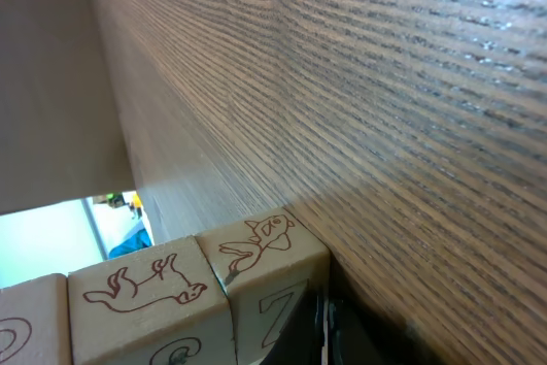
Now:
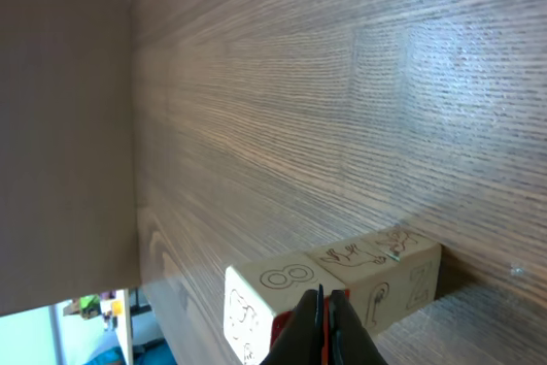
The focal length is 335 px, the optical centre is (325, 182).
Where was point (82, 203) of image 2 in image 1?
[56, 106]
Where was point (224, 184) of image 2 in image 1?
[154, 101]
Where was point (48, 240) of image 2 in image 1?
[29, 144]
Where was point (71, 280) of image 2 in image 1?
[63, 184]
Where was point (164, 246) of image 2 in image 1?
[138, 157]
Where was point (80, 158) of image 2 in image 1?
[41, 54]
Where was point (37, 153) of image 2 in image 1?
out of view
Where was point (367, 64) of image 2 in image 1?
out of view
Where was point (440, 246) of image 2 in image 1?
[328, 253]
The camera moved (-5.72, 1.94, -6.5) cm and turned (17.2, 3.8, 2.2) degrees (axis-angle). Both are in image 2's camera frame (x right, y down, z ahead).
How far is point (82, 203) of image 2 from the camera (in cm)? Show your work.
Same point in image 1: (56, 106)
Lens distortion: small
Corrected for the turn = (56, 106) rotated by (-17.2, -3.8, -2.2) degrees = (22, 218)
Parallax in x = 22 - 82 = -60 px
Pixels from centre = 22 - 325 = -303 px
Depth = (focal length * move right - pixels from centre * move ahead) / parallax = (335 * (-5.72) - (-303) * (-6.5)) / (-60) = (-1916.2 - 1969.5) / (-60) = -3885.7 / (-60) = 64.8 cm
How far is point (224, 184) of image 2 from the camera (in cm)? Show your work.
Same point in image 1: (154, 101)
Lens distortion: small
Corrected for the turn = (154, 101) rotated by (-17.2, -3.8, -2.2) degrees = (128, 209)
Parallax in x = 128 - 224 = -96 px
Pixels from centre = 128 - 325 = -197 px
Depth = (focal length * move right - pixels from centre * move ahead) / parallax = (335 * (-5.72) - (-197) * (-6.5)) / (-96) = (-1916.2 - 1280.5) / (-96) = -3196.7 / (-96) = 33.3 cm
